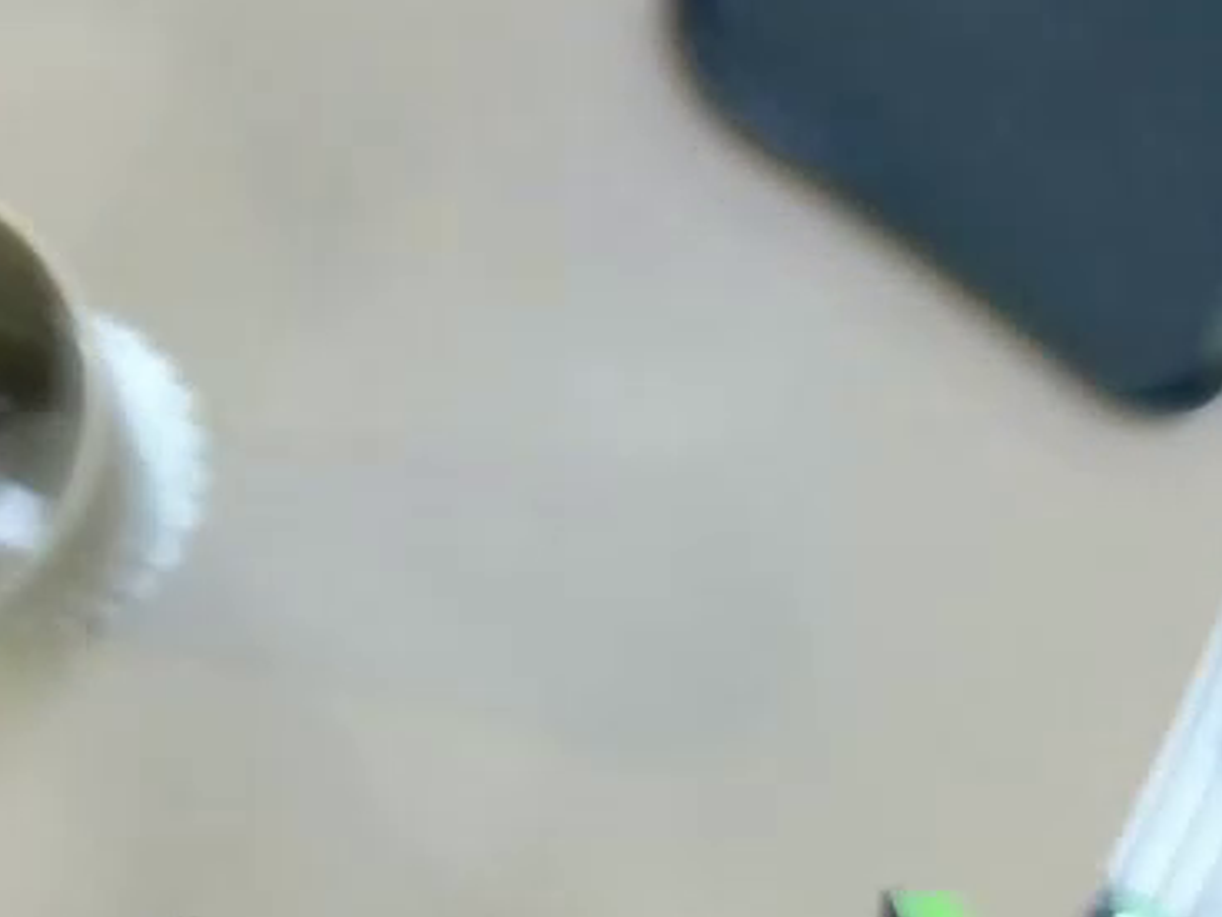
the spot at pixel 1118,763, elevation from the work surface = 0.0 centimetres.
